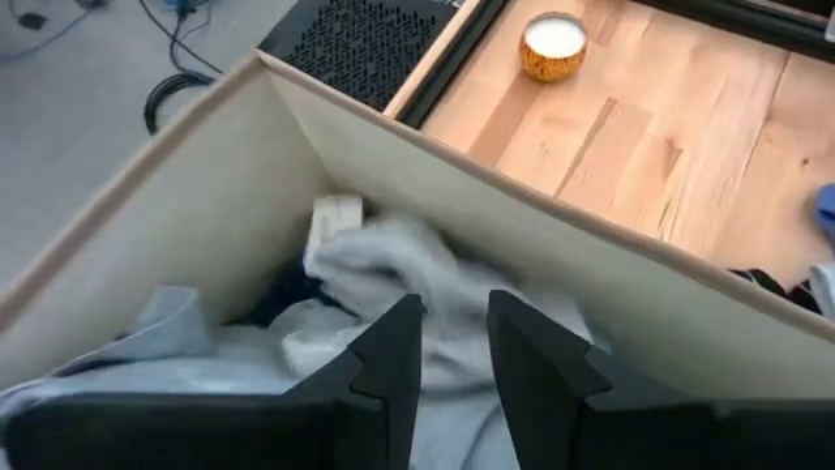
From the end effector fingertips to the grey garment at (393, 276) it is 13.1 centimetres.
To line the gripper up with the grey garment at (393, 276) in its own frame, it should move 2.6 centimetres left and 4.5 centimetres down.
